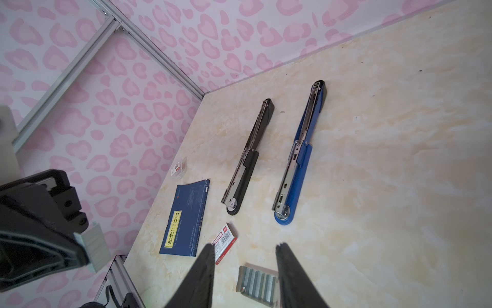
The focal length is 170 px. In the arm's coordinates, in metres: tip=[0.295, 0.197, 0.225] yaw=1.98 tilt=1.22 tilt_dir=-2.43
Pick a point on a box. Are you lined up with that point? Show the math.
Box: pixel (226, 238)
Where the gripper would land if it went straight down: (342, 275)
Error right in the picture: about -0.203 m
Error up in the picture: about 0.070 m
Picture right, in the arm's axes = (cos(yaw), sin(yaw)) = (cos(1.98), sin(1.98)) = (-0.398, 0.917)
Picture up, in the arm's axes = (-sin(yaw), cos(yaw)) = (-0.917, -0.398)
Move = error right * picture right + error up * picture up = -0.203 * (-0.398, 0.917) + 0.070 * (-0.917, -0.398) = (0.017, -0.214) m
New position = tip + move = (0.295, 0.197) + (0.017, -0.214) = (0.312, -0.017) m
Distance to move = sqrt(0.017^2 + (-0.214)^2) = 0.215 m
Lined up (within 0.02 m)? 0.215 >= 0.02, so no
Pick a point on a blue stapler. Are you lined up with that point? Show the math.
Blue stapler: pixel (291, 184)
Where the gripper would land if it went straight down: (342, 275)
Error right in the picture: about -0.039 m
Error up in the picture: about 0.129 m
Picture right, in the arm's axes = (cos(yaw), sin(yaw)) = (cos(1.98), sin(1.98)) = (-0.398, 0.917)
Picture up, in the arm's axes = (-sin(yaw), cos(yaw)) = (-0.917, -0.398)
Move = error right * picture right + error up * picture up = -0.039 * (-0.398, 0.917) + 0.129 * (-0.917, -0.398) = (-0.103, -0.087) m
New position = tip + move = (0.295, 0.197) + (-0.103, -0.087) = (0.192, 0.110) m
Distance to move = sqrt((-0.103)^2 + (-0.087)^2) = 0.135 m
Lined up (within 0.02 m)? 0.135 >= 0.02, so no
